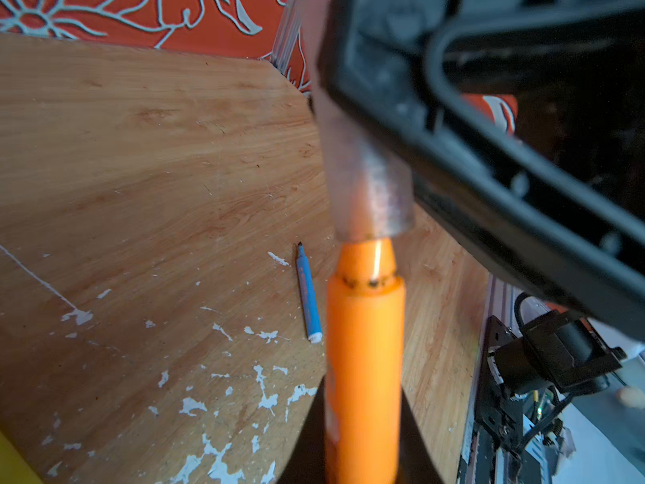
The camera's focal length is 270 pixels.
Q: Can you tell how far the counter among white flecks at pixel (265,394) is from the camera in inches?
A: 9.9 inches
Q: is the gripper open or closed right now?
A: it looks closed around an orange marker-like object.
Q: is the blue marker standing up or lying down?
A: it's lying down on its side.
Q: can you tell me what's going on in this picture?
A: a gripper is up close with an orange marker-like object over a scuffed wooden table, where a blue marker lies near some chipped white patches.
